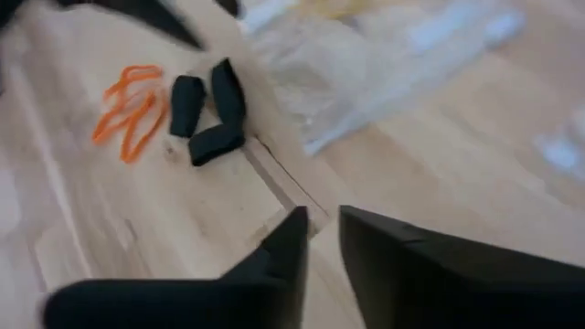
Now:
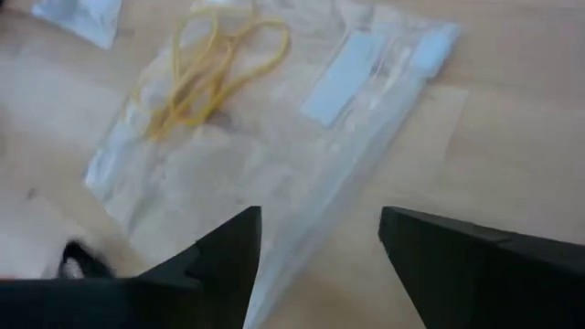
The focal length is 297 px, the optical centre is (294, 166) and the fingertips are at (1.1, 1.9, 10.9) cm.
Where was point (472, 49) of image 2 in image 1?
[528, 38]
